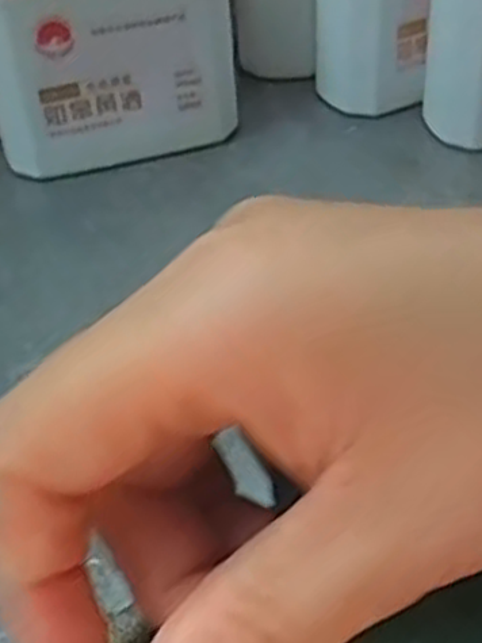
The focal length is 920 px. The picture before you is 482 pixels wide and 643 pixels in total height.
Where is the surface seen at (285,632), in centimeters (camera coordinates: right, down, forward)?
(0.6, 4.5, 13.4)

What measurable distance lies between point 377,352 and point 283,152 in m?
0.335

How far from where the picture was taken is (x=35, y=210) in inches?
16.56

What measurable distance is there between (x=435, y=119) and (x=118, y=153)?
155 millimetres

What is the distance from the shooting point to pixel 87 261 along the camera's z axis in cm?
38.8

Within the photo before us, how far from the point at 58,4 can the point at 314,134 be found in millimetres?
142

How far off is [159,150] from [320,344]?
0.331 metres

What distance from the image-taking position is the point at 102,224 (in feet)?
1.345

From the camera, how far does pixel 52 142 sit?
16.79 inches

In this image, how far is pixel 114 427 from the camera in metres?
0.135

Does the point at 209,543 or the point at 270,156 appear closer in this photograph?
the point at 209,543

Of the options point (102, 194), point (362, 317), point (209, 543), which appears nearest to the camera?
point (362, 317)

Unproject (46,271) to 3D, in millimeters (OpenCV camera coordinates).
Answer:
(-80, -21, 386)

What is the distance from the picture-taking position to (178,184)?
430 mm

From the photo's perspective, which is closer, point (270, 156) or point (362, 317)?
point (362, 317)

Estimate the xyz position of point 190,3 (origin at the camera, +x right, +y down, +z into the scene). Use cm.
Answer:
(-2.2, -13.9, 40.1)

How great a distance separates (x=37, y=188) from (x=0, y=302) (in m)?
0.081

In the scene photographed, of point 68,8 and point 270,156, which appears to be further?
point 270,156

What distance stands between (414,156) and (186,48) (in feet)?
0.396

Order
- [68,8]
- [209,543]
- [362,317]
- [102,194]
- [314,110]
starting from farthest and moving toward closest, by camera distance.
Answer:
1. [314,110]
2. [102,194]
3. [68,8]
4. [209,543]
5. [362,317]

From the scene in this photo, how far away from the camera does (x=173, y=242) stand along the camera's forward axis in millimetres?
396

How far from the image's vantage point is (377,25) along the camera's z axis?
43.3 cm

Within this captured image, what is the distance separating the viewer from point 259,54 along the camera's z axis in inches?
19.49
